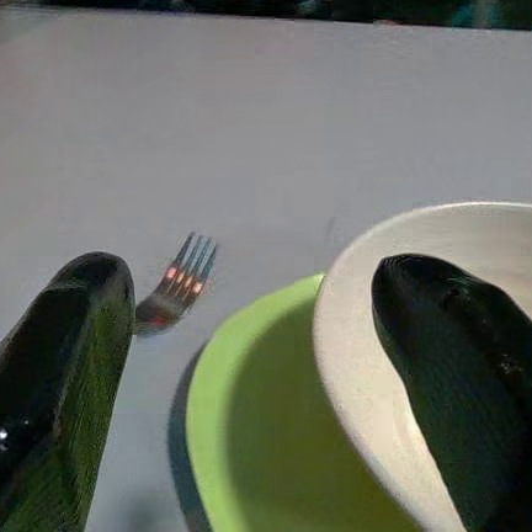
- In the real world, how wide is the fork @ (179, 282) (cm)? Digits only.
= 2
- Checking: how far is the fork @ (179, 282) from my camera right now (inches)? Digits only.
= 11
